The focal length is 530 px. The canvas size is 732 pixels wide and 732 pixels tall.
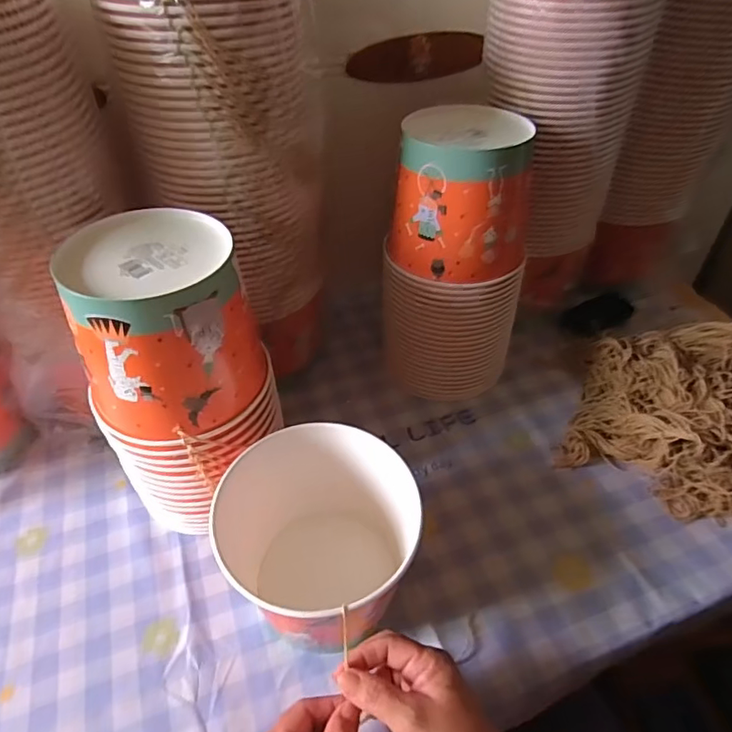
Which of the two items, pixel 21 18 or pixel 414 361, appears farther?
pixel 414 361

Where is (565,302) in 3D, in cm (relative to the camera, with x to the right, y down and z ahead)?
(29.0, -9.3, 76.5)

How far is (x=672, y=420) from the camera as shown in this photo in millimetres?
563

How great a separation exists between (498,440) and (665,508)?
0.186m

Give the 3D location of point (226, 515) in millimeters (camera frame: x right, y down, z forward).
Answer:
(-130, 139, 486)

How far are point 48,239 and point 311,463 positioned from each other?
0.296 meters

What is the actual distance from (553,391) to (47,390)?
597 mm

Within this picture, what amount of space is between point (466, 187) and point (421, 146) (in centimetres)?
5.8

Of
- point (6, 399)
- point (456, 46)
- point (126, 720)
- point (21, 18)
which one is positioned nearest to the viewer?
point (21, 18)

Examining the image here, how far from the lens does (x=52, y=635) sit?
47.4cm

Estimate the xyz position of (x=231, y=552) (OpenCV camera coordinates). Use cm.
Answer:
(-12.7, 17.6, 49.3)

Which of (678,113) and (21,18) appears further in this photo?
(678,113)

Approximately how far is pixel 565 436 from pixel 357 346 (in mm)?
301

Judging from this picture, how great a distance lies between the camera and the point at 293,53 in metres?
0.439

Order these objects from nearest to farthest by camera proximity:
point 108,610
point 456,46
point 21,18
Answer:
point 21,18 → point 108,610 → point 456,46

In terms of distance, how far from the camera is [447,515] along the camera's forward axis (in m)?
0.562

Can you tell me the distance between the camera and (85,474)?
0.604m

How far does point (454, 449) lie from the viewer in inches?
24.42

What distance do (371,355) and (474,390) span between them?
15.8cm

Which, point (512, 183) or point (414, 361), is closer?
point (512, 183)

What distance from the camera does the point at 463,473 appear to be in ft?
1.954

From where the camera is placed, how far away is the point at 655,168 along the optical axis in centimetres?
69.1

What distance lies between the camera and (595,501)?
566 millimetres
